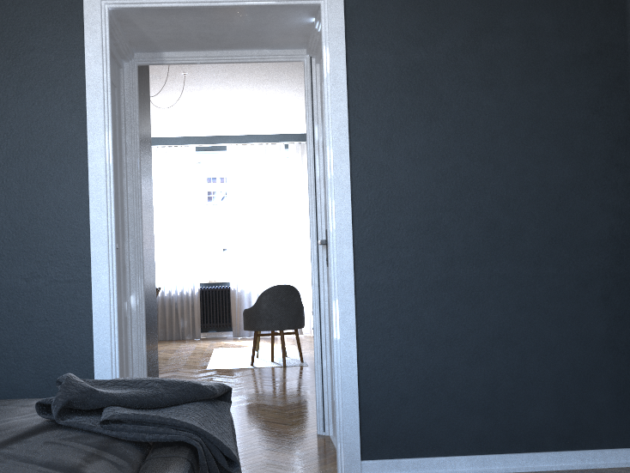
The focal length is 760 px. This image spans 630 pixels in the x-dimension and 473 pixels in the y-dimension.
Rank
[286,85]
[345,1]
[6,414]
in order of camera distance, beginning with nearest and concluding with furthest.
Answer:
[6,414], [345,1], [286,85]

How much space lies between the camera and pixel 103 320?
10.9ft

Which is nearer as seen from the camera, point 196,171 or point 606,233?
point 606,233

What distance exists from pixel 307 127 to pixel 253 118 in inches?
232

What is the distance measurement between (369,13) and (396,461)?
6.73 feet

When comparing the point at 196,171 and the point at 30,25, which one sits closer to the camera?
the point at 30,25

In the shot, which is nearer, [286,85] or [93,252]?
[93,252]

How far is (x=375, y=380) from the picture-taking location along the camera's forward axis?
11.4 feet

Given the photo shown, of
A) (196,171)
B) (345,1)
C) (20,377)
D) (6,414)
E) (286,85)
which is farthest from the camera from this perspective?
(196,171)

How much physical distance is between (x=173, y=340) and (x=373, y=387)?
25.1 ft

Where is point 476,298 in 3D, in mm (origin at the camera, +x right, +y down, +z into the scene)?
(741, 284, 3527)

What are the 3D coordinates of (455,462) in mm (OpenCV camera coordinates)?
(636, 1026, 3470)

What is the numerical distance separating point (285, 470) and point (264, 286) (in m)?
7.30

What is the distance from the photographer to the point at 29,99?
3.38 meters

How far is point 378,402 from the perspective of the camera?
3.46m

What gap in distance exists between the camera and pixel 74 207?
338 cm

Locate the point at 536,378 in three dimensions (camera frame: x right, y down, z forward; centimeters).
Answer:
(102, 65, 354)

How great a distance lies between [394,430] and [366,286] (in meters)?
0.67

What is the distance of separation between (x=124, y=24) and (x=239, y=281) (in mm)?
7189

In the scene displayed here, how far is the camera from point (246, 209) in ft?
35.8

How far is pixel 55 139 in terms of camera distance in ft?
11.1

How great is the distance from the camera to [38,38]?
11.1 feet

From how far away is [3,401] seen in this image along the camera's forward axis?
2165 millimetres
